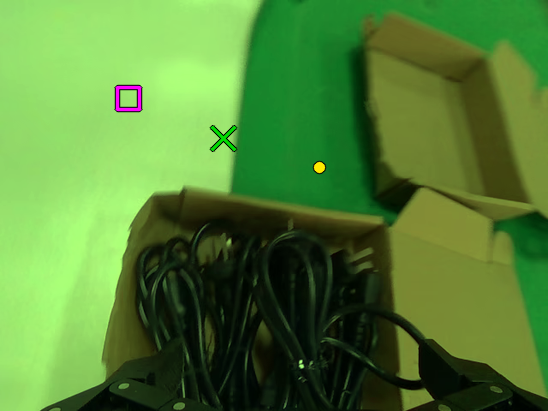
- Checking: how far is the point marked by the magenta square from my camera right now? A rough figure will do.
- I'd estimate 32 cm.
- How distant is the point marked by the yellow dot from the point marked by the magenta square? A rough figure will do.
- approx 21 cm
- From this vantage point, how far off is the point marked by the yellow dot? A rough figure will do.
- 37 cm.
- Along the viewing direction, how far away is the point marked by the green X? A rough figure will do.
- Somewhere near 34 cm.
